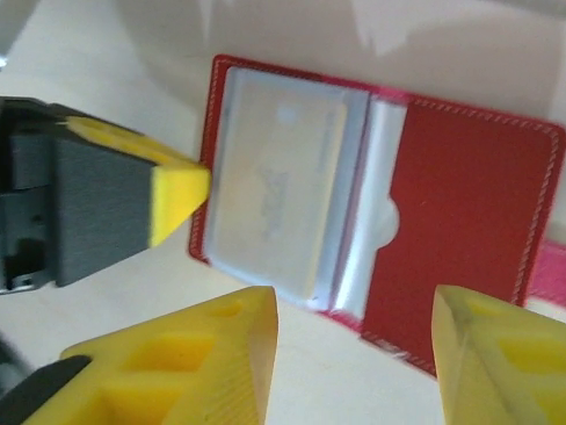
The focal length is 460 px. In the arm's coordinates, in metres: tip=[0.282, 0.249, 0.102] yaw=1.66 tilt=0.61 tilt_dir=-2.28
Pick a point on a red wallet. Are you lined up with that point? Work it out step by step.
Red wallet: at (476, 172)
Spot straight below the gripper: (452, 231)
Error right in the image: about 0.008 m
Error up in the image: about 0.022 m
Image right, in the arm's axes = (cos(yaw), sin(yaw)) = (cos(1.66), sin(1.66)) = (-0.089, 0.996)
Image up, in the arm's axes = (-sin(yaw), cos(yaw)) = (-0.996, -0.089)
Move = error right * image right + error up * image up = 0.008 * (-0.089, 0.996) + 0.022 * (-0.996, -0.089) = (-0.023, 0.006) m
Goal = tip + move = (0.282, 0.249) + (-0.023, 0.006) = (0.259, 0.255) m
Length of the move = sqrt((-0.023)^2 + 0.006^2) = 0.024 m
Lined up (within 0.02 m)? 0.024 >= 0.02, so no
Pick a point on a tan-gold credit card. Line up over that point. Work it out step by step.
Tan-gold credit card: at (285, 125)
Spot straight below the gripper: (452, 231)
Error right in the image: about -0.070 m
Error up in the image: about 0.038 m
Image right, in the arm's axes = (cos(yaw), sin(yaw)) = (cos(1.66), sin(1.66)) = (-0.089, 0.996)
Image up, in the arm's axes = (-sin(yaw), cos(yaw)) = (-0.996, -0.089)
Move = error right * image right + error up * image up = -0.070 * (-0.089, 0.996) + 0.038 * (-0.996, -0.089) = (-0.032, -0.073) m
Goal = tip + move = (0.282, 0.249) + (-0.032, -0.073) = (0.250, 0.176) m
Length of the move = sqrt((-0.032)^2 + (-0.073)^2) = 0.080 m
Lined up before moving (within 0.02 m)? 0.080 >= 0.02, so no
